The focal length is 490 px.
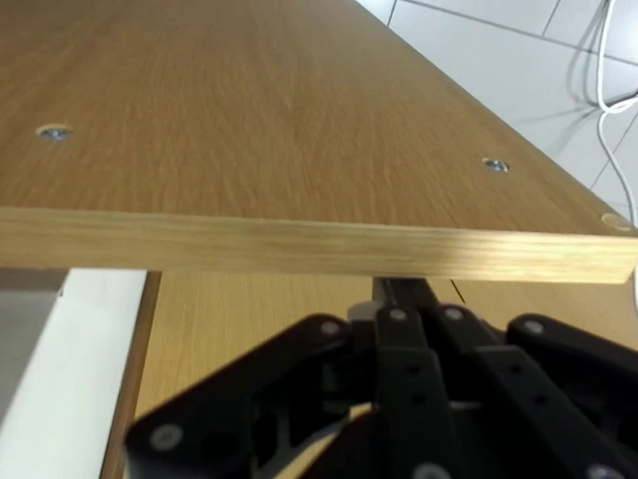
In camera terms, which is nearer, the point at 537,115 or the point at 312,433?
the point at 312,433

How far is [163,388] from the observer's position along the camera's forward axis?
0.550m

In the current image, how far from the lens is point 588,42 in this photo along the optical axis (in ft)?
2.859

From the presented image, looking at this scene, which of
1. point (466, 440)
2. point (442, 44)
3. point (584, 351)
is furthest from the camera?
point (442, 44)

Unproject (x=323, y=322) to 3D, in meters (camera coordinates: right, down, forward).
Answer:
(0.001, 0.021, 0.120)

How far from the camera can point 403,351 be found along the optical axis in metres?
0.104

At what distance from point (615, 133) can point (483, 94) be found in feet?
0.943

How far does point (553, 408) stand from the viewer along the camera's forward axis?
8.7 cm

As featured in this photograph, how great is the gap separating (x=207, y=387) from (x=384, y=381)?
0.117 feet

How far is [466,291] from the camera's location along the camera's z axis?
88.1 cm

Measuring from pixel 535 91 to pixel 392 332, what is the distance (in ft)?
3.048

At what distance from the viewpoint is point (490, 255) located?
15.2 centimetres

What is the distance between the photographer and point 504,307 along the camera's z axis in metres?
0.869

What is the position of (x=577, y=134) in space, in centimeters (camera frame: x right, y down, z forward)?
(50.4, -20.6, 97.0)

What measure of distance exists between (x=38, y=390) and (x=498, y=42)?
2.915ft

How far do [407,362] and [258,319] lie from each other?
598 mm

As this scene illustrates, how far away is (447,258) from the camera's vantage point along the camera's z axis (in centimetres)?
15.0

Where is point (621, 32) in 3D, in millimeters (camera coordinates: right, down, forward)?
(522, -359, 862)

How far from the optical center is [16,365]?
6.41 inches

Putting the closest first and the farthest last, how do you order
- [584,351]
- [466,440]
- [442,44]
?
[466,440] → [584,351] → [442,44]

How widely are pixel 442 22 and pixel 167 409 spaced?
0.871m

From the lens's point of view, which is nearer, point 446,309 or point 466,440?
point 466,440

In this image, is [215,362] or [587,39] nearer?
[215,362]
